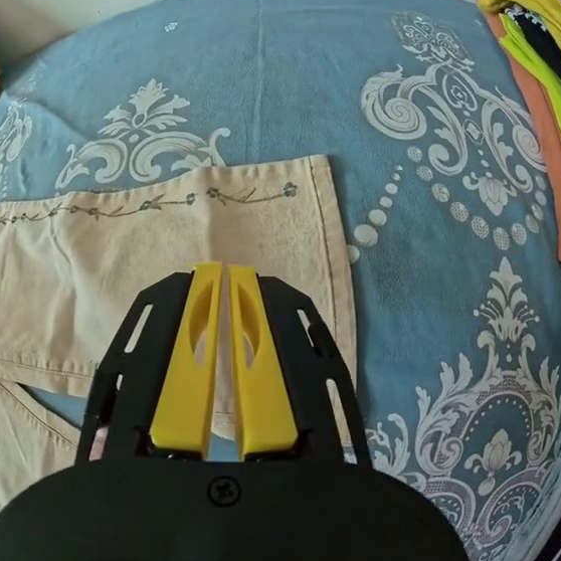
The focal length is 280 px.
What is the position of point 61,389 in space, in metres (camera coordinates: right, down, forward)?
(-0.234, 0.123, 0.234)

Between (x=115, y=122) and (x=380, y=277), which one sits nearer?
(x=380, y=277)

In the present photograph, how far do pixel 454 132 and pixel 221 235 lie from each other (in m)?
0.27

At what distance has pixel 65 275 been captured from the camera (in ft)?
0.85

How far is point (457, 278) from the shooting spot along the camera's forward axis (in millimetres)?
227

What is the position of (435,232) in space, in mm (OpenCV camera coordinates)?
(141, -41, 237)

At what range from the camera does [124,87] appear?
31.1cm

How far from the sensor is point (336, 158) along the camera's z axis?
0.26 metres

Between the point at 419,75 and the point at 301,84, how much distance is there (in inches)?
5.91

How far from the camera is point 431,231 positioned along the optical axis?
237mm

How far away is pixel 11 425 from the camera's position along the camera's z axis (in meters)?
0.23

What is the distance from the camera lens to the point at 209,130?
0.28 metres

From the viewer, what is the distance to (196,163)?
27.3cm

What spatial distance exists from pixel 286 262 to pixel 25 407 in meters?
0.36

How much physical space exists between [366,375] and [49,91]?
0.68 m

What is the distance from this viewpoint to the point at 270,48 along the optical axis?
0.30 m

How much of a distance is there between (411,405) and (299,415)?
7.47 inches

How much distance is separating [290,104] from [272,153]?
6.9 centimetres

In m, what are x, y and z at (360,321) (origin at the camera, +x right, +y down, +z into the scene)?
(0.066, 0.033, 0.228)
